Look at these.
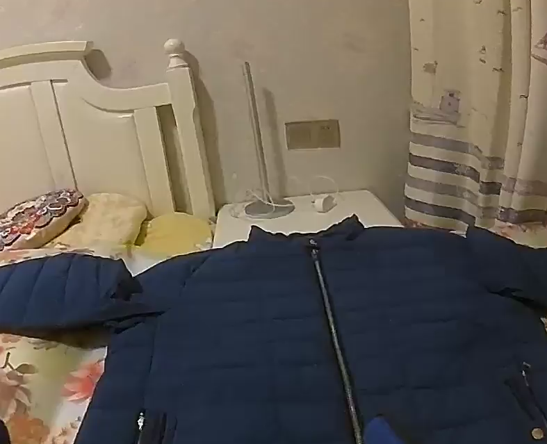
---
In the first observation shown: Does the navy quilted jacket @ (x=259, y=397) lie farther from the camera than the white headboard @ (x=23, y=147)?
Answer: No.
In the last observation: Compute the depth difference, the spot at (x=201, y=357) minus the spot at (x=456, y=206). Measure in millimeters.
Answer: -656 mm.
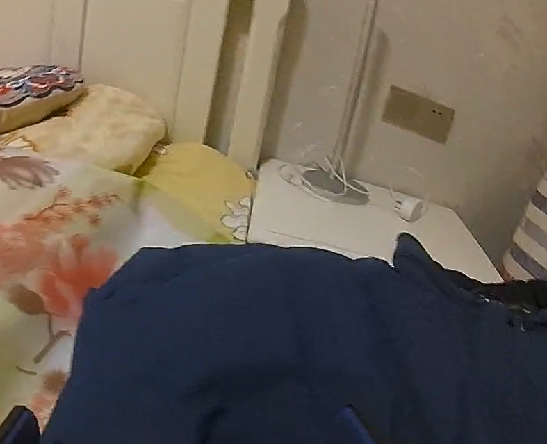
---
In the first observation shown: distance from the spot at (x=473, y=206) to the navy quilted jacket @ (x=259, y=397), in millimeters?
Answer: 894 mm.
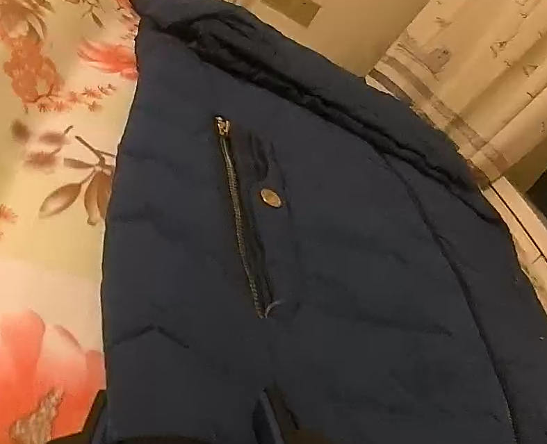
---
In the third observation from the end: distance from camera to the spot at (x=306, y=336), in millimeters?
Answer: 456 mm.
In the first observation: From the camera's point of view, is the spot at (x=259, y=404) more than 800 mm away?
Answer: No.
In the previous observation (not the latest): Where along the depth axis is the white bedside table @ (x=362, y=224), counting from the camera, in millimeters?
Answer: 799 mm.
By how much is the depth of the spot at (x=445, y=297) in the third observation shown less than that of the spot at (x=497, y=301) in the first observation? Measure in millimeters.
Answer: 208 mm.
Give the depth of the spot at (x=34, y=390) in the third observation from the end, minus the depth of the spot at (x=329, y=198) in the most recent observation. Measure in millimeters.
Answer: 116 mm.
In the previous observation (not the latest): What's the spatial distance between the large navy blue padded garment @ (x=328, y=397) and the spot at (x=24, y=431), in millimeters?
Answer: 99 mm.
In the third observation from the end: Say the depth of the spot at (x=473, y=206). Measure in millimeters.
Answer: 1050 mm.
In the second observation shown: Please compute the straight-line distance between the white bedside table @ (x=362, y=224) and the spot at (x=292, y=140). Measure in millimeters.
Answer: 297 mm.
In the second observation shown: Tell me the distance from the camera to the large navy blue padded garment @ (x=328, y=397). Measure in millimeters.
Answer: 139 mm.
